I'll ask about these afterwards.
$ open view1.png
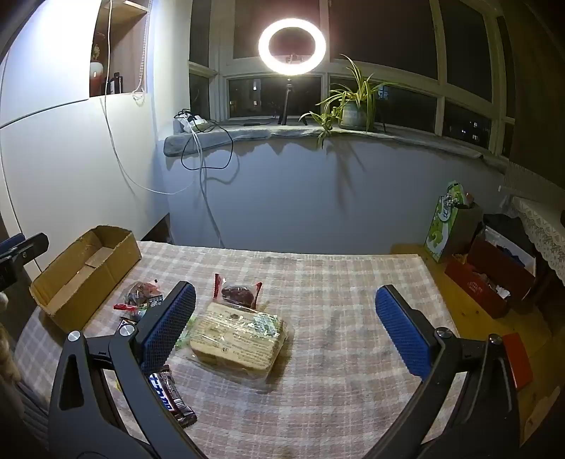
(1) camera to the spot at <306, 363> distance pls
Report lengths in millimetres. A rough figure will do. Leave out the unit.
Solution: 224
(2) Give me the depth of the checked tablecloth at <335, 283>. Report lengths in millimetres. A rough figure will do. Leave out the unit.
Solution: 345
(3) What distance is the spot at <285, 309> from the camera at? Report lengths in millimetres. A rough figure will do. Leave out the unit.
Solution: 302
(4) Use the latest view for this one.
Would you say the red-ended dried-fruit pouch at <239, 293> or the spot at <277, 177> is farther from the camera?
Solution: spot at <277, 177>
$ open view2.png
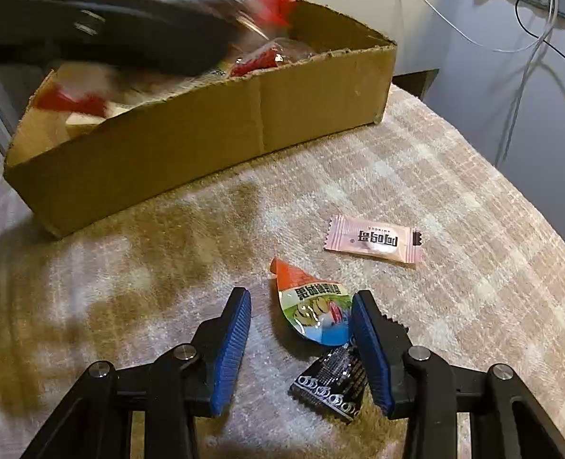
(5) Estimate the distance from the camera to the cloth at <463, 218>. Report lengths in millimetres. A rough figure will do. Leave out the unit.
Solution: 152
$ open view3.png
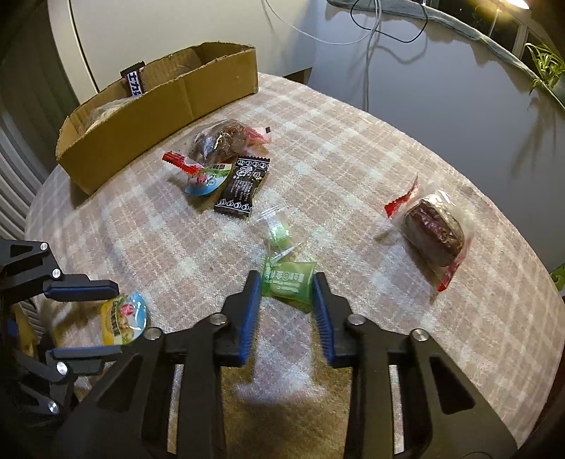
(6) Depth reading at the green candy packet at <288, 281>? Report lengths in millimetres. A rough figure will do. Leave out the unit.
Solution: 125
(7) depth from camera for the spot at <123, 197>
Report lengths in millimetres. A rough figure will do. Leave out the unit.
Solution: 162
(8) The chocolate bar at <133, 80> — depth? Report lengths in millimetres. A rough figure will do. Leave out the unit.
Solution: 215
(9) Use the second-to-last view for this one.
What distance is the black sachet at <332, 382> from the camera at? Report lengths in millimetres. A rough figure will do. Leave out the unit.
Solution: 106
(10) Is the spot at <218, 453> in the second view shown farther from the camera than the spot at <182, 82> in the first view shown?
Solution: Nope
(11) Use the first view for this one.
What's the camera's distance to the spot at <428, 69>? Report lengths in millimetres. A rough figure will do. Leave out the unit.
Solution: 1014
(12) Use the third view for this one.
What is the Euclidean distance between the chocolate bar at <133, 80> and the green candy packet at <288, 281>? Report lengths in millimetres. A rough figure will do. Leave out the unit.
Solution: 350
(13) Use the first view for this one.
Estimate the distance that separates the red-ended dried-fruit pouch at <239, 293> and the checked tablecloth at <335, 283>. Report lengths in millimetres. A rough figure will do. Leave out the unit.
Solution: 159
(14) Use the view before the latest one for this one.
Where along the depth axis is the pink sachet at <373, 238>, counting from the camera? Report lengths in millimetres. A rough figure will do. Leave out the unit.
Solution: 146
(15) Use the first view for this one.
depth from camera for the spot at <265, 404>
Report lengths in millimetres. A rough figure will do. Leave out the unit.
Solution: 175
